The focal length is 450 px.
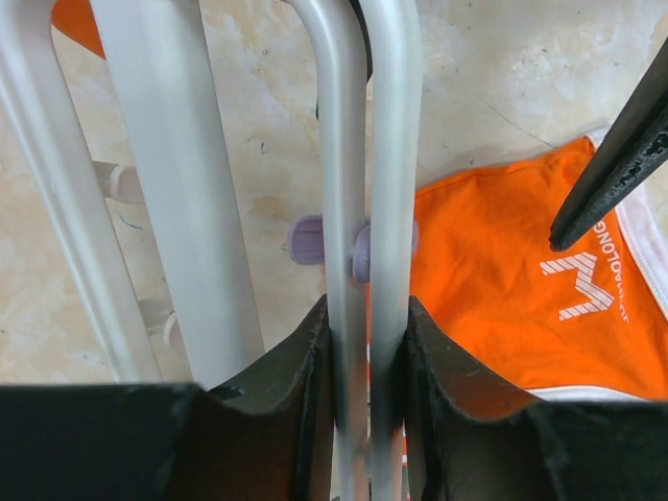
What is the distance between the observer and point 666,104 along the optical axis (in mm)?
89

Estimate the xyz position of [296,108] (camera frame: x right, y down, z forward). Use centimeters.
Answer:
(-2.1, -8.1, 25.9)

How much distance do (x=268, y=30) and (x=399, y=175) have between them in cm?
20.7

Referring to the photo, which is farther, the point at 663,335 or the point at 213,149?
the point at 663,335

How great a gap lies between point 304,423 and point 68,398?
0.047m

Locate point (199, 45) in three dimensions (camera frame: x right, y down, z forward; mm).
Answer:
(-31, -48, 109)

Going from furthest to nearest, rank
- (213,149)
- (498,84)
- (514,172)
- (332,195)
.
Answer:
(498,84), (514,172), (213,149), (332,195)

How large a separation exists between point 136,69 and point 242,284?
6.1cm

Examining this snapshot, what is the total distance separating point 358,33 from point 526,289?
191 millimetres

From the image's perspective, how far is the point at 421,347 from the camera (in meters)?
0.099

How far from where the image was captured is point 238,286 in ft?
0.435

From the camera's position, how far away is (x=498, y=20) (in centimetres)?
24.0

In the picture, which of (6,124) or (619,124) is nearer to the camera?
(619,124)

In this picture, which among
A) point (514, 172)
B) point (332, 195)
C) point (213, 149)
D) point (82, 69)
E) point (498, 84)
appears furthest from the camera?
point (82, 69)

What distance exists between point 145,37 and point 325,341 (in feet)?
0.263

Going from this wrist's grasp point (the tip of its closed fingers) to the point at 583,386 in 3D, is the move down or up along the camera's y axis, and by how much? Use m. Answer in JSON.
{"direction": "down", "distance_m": 0.056}

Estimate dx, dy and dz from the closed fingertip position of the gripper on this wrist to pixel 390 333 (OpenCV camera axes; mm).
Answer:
(1, 0, -45)

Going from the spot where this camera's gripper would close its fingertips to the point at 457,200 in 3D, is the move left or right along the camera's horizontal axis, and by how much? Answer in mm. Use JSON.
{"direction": "right", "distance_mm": 55}

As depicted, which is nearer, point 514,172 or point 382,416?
point 382,416

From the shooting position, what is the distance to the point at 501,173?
0.732 feet

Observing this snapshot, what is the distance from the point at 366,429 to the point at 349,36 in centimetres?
9.6

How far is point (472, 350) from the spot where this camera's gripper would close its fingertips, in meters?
0.122

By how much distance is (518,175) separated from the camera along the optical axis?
22.1cm

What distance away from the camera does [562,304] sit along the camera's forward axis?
0.235 metres

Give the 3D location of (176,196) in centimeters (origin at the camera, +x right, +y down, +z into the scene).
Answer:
(-4.0, -1.4, 11.9)

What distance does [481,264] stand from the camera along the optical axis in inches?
9.50

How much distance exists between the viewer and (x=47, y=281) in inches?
11.39
